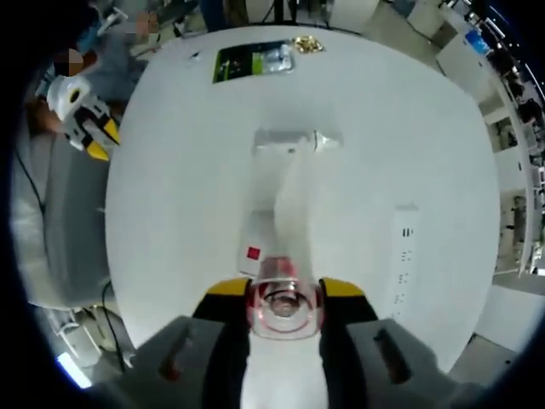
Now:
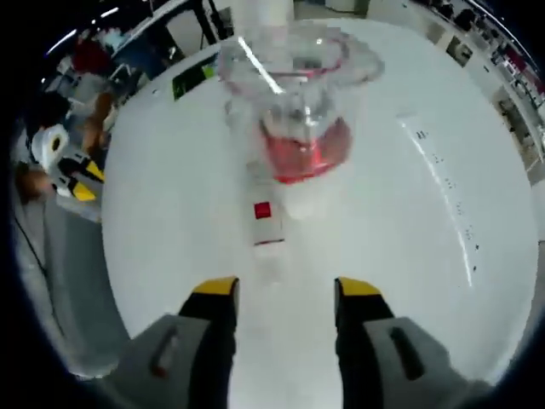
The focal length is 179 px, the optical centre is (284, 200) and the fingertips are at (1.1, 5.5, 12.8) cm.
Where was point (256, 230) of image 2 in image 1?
[244, 261]
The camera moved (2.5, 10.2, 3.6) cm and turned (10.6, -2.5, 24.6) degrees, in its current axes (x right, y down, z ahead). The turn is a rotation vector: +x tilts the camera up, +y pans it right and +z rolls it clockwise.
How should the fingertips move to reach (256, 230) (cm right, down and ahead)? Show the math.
In image 1: (244, 261)
Lens distortion: small
With the camera's turn undone = (244, 261) rotated by (-10.6, 2.5, -24.6) degrees = (287, 310)
Disparity in y = 310 − 230 = 80 px
Pixels from centre = 310 − 200 = 110 px
Depth = (focal length × move down − pixels from centre × move ahead) ÷ disparity = (179 × 10.2 − 110 × 3.6) ÷ 80 = (1825.8 − 396) ÷ 80 = 1429.8 ÷ 80 = 17.9 cm
Right of the camera = (x − centre x) × depth ÷ focal length = (256 − 284) × 17.9 ÷ 179 = -2.8 cm
Down from the camera = (y − centre y) × depth ÷ focal length = (230 − 200) × 17.9 ÷ 179 = 3.0 cm
Offset = (right, down, depth) − fingertips = (-2.8, 3.0, 17.9) − (1.1, 5.5, 12.8) = (-3.9, -2.5, 5.1) cm
If I closed now, would that point be between the fingertips? no
